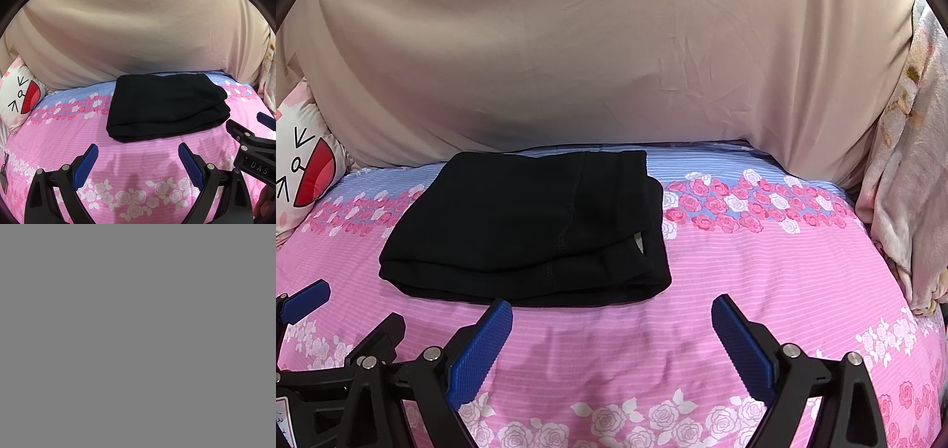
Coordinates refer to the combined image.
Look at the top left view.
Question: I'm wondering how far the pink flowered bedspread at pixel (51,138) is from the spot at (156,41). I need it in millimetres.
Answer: Best guess: 423 mm.

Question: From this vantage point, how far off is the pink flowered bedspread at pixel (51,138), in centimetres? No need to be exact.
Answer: Depth: 24 cm.

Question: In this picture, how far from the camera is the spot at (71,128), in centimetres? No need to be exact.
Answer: About 26 cm.

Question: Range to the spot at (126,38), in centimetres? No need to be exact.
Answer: Around 24 cm.

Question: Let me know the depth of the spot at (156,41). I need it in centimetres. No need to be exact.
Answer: It's 25 cm away.

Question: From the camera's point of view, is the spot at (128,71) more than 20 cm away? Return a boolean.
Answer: True

